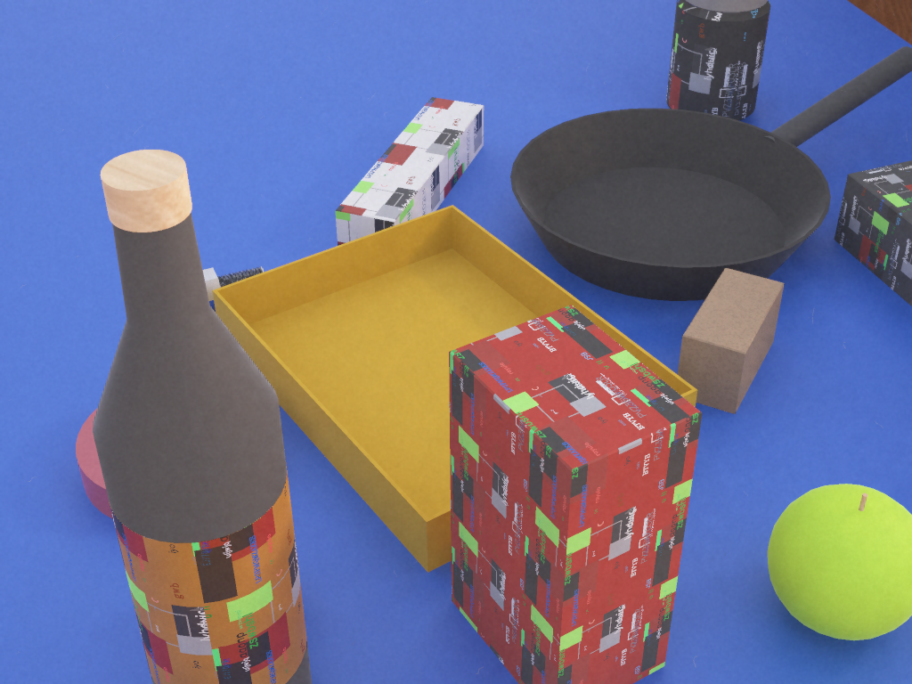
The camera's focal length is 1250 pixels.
<question>Quick one: the box seen at <729, 338> or the pan seen at <681, 191>, which is farther out from the camera?
A) the box
B) the pan</question>
<answer>B</answer>
<question>Estimate depth: the surface at <390, 248>.
A) 0.915 meters
B) 0.506 meters</question>
<answer>A</answer>
<question>Compared with the surface at <559, 133>, is the bottle seen at <193, 456> farther from the camera?
A) Yes
B) No</question>
<answer>B</answer>
<question>distance from camera to the surface at <909, 118>?
A) 2.393 meters
B) 0.528 meters
C) 1.124 meters
D) 5.094 meters</question>
<answer>C</answer>
